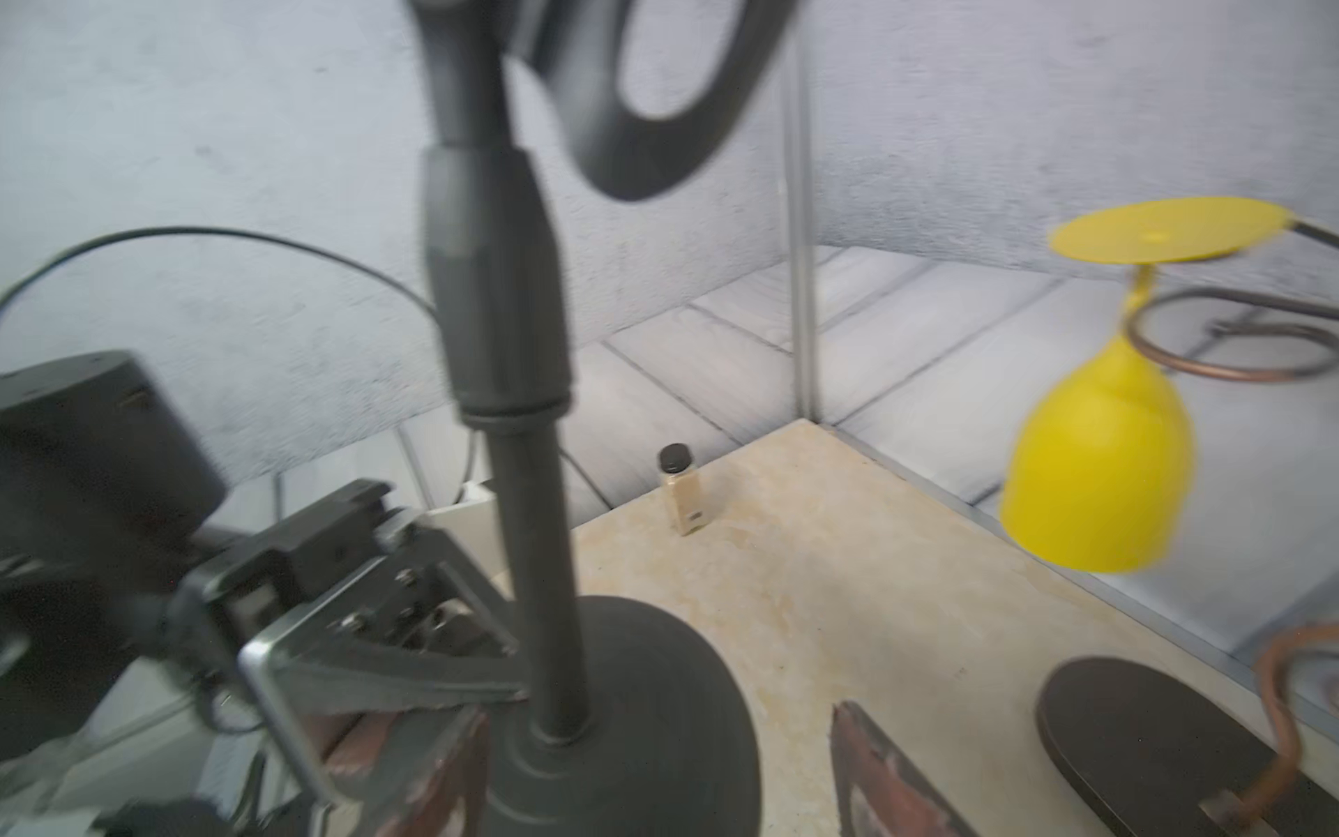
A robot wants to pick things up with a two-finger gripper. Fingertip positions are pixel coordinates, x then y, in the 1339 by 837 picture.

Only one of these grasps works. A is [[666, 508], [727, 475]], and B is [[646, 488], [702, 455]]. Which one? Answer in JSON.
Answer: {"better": "B", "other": "misses"}

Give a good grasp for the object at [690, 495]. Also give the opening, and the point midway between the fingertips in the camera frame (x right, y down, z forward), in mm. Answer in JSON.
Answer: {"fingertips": [[653, 480], [705, 468]], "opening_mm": 67, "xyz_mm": [22, 34, 586]}

